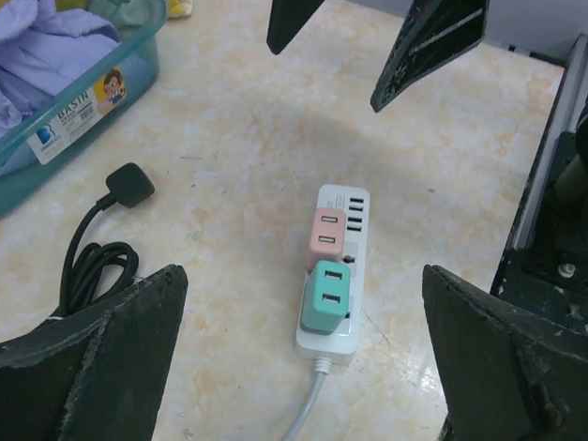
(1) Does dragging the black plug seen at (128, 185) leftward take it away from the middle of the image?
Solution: yes
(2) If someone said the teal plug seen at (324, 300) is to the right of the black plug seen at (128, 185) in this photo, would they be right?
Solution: yes
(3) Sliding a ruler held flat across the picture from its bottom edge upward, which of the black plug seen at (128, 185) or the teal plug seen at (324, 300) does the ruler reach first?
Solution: the teal plug
